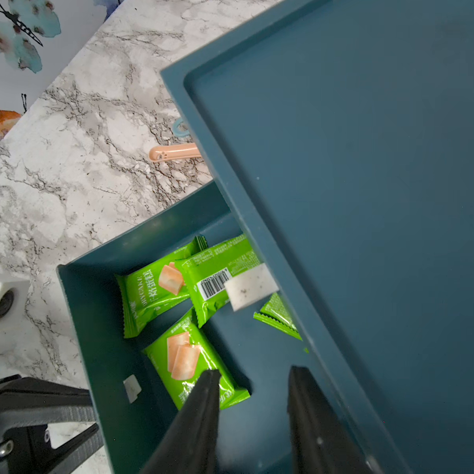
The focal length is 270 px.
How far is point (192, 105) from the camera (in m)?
0.109
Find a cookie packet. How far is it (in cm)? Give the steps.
Position in the image: (180, 354)
Edges: (166, 388), (217, 354)
Apparent span = √((217 - 166)² + (388 - 354)²) = 61 px
Actual span ≈ 4.7 cm
Depth = focal length × actual span / apparent span = 270 × 4.7 / 61 = 20.8 cm
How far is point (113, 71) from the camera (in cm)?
44.8
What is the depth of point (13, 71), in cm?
48.0
